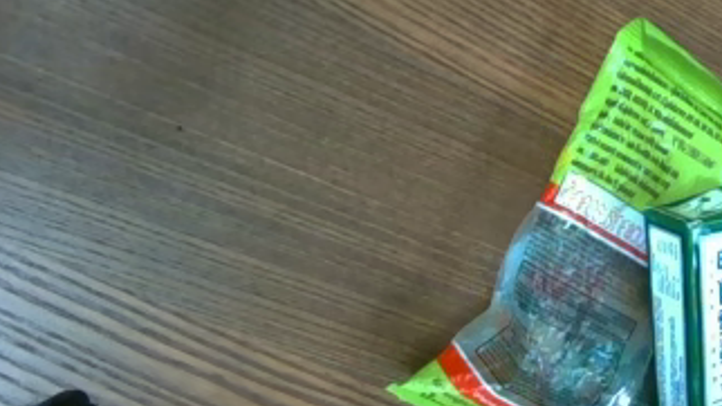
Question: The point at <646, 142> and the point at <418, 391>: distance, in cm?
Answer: Roughly 11.8cm.

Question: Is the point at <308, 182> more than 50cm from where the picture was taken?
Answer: no

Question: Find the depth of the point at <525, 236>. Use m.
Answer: Around 0.256m.

